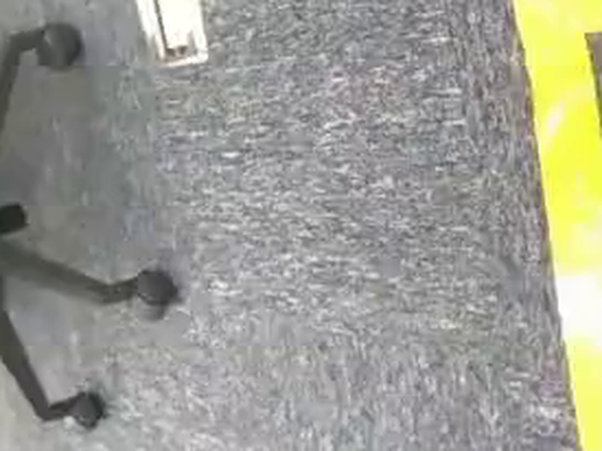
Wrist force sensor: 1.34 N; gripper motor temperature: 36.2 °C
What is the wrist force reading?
The wrist force sensor reads 1.34 N.
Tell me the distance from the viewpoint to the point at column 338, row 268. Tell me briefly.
Maybe 102.2 centimeters.
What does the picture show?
A patch of grey carpet with part of a black wheeled base on the left and a bright yellow strip along the right edge.
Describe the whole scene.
The camera looks down at a speckled grey carpet. Black legs with casters, like those of an office chair, come in from the left, and a pale rectangular item is partly visible at the top. A shiny bright yellow surface runs down the right side.
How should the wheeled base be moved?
Roll it gently on its casters.
